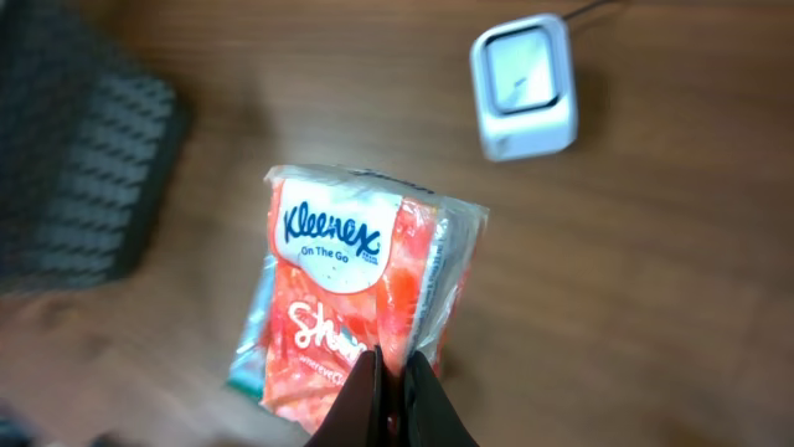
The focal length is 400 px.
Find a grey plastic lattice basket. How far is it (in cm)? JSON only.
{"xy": [92, 116], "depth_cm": 52.4}
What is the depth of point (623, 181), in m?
0.421
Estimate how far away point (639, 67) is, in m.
0.441
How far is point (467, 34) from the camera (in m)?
0.523
